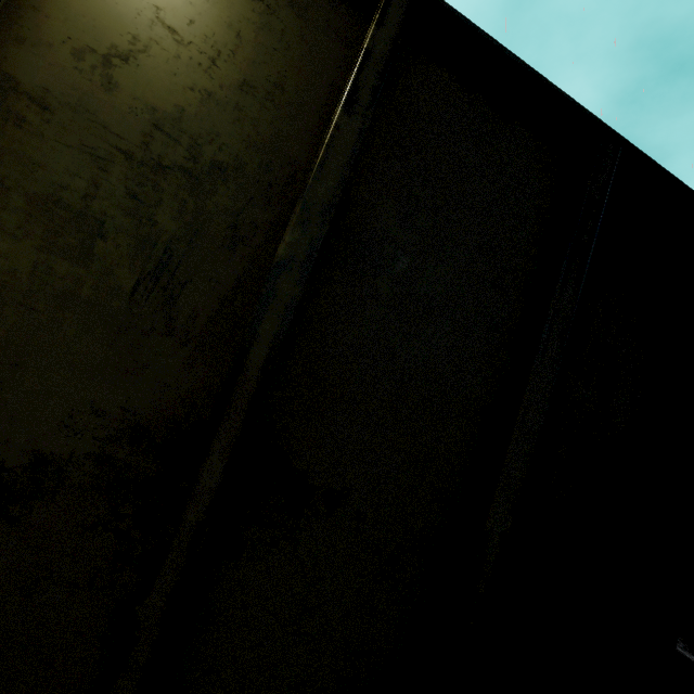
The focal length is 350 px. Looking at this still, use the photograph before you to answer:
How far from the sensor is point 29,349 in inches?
41.2

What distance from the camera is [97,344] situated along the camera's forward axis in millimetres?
1097

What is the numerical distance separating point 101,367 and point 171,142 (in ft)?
2.56

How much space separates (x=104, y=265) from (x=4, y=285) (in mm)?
268

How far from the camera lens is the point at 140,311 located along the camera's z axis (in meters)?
1.13

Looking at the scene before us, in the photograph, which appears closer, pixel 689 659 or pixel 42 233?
pixel 42 233

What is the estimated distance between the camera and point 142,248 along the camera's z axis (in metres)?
1.14

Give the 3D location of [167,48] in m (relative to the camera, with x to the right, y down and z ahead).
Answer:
(-0.61, -1.01, 1.17)

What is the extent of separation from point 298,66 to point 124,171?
75cm

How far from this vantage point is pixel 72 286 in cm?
108

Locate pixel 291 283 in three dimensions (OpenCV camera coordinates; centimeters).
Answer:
(-19, -22, 120)

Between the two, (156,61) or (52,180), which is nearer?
(52,180)

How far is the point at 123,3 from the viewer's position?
3.74 ft

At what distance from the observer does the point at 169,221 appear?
45.9 inches

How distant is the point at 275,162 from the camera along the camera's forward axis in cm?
127

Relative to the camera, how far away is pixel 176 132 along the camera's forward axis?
118cm

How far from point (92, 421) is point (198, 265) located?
1.96 ft

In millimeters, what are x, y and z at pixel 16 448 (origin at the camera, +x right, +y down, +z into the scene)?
(-982, 302, 1032)

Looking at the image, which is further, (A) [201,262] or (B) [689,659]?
(B) [689,659]

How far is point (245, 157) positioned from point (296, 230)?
33 centimetres

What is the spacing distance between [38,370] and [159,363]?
33 cm
